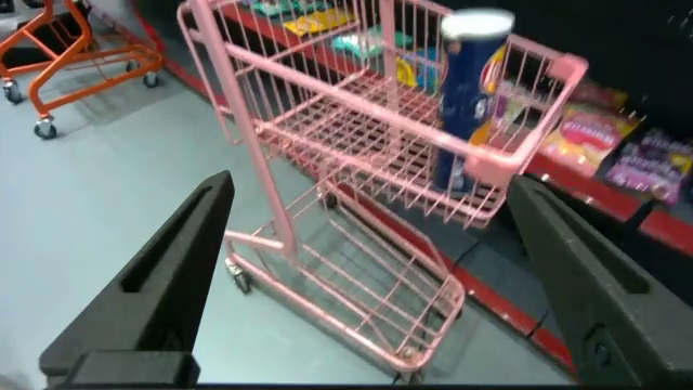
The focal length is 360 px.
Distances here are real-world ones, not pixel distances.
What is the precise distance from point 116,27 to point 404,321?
229.7 centimetres

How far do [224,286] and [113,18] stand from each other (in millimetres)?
2005

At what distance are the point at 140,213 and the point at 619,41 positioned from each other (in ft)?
4.796

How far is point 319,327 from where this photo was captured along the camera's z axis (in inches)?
37.76

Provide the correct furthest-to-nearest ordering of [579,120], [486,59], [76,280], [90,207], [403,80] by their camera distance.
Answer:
[90,207] → [76,280] → [403,80] → [579,120] → [486,59]

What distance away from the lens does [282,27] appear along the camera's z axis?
1.078m

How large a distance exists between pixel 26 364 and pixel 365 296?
887mm

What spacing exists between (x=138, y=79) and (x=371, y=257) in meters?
1.569

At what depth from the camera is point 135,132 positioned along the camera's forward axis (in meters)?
1.536

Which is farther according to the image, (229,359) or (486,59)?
(229,359)

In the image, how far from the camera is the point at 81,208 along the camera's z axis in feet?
4.156

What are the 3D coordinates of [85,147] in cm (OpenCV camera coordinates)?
(-111.9, -23.1, 148.5)

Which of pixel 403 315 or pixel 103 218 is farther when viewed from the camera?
pixel 103 218

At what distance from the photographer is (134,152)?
4.772 ft

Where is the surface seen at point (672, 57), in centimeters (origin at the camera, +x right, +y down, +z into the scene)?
(66.0, -29.5, 72.3)

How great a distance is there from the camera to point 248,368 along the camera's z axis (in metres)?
0.889

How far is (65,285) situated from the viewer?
1.054 meters

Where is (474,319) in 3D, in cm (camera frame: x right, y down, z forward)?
(35.4, 32.8, 99.4)

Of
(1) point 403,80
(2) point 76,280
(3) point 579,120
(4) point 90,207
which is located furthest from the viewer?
(4) point 90,207

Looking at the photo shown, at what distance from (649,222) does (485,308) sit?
443 millimetres

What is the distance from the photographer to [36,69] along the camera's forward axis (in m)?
1.745

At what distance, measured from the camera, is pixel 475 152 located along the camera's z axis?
1.126ft

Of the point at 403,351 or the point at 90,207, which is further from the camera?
the point at 90,207
